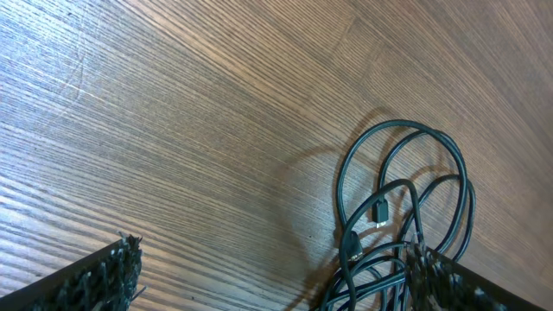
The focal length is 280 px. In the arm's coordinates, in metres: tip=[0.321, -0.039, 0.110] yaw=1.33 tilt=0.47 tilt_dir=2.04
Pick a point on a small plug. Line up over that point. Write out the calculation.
Small plug: at (381, 204)
Where the gripper would land: (215, 175)
Offset right in the picture ~ 0.158 m
Offset up in the picture ~ -0.039 m
Picture right, in the arm's axes = (cos(yaw), sin(yaw)) = (cos(1.33), sin(1.33)) = (0.238, 0.971)
Picture up, in the arm's axes = (-sin(yaw), cos(yaw)) = (-0.971, 0.238)
Move = offset right * picture right + offset up * picture up = 0.158 * (0.238, 0.971) + (-0.039) * (-0.971, 0.238) = (0.075, 0.144) m
New position = tip + move = (0.321, -0.039) + (0.075, 0.144) = (0.396, 0.105) m
Length of the move = sqrt(0.075**2 + 0.144**2) = 0.162 m
Already lined up (within 0.02 m)? 0.162 >= 0.02, so no
